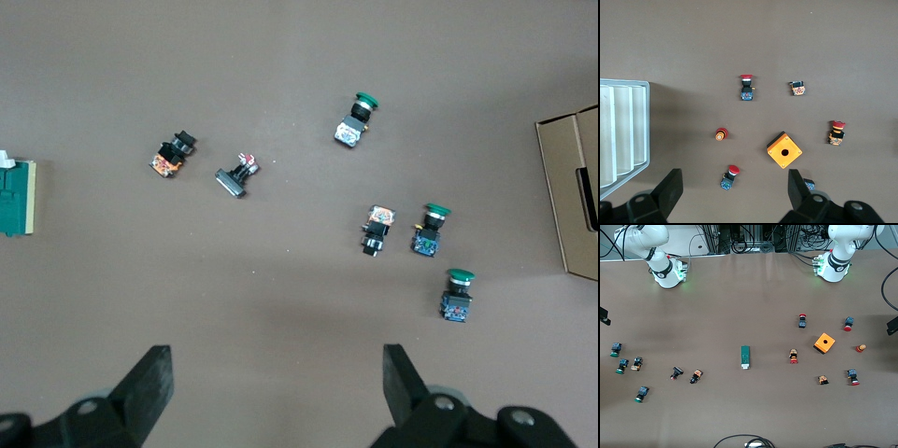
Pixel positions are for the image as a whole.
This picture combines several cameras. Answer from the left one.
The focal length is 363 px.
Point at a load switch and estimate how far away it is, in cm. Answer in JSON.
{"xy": [17, 198], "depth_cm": 57.7}
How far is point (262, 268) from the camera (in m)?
0.60
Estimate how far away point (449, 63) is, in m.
0.56
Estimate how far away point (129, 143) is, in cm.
59.6
